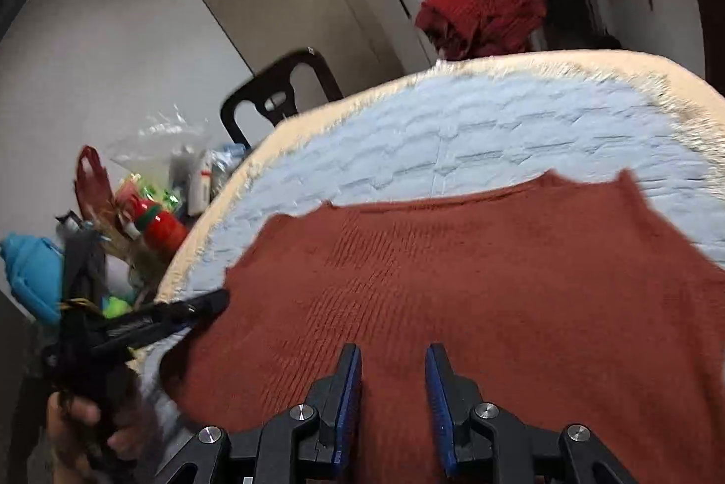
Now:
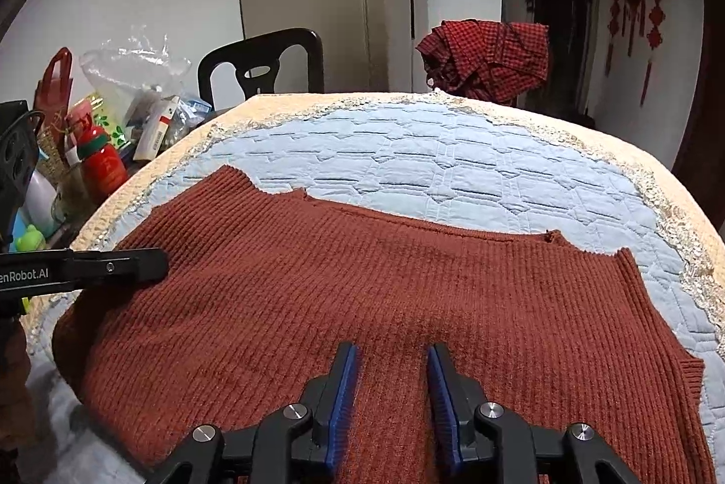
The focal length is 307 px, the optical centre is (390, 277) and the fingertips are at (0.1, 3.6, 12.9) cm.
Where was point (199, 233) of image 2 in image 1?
[251, 264]
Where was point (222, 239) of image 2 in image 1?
[268, 264]
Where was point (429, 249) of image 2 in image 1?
[431, 226]
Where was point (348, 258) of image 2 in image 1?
[364, 252]
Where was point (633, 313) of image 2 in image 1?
[638, 238]
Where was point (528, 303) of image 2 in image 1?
[525, 255]
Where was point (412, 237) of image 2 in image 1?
[417, 218]
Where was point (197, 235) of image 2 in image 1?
[249, 266]
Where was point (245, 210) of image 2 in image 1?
[284, 234]
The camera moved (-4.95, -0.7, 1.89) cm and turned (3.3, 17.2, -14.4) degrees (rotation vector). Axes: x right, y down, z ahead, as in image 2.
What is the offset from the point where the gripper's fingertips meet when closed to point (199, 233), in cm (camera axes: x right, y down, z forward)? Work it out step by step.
In image 1: (251, 264)
Lens distortion: too large to triangulate
Estimated depth ≈ 16.1 cm
Right of the camera ≈ -11.8 cm
Down from the camera ≈ -2.7 cm
From the fingertips = (right, down, depth) - fingertips = (-11.8, -2.7, 16.1) - (0.1, 3.6, 12.9) = (-11.9, -6.3, 3.2) cm
Between the fingers? no
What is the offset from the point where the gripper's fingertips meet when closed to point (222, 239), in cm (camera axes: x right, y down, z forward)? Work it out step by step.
In image 1: (268, 264)
Lens distortion: too large to triangulate
Estimated depth ≈ 16.7 cm
Right of the camera ≈ -10.3 cm
Down from the camera ≈ -2.3 cm
From the fingertips = (right, down, depth) - fingertips = (-10.3, -2.3, 16.7) - (0.1, 3.6, 12.9) = (-10.4, -5.9, 3.8) cm
Between the fingers? no
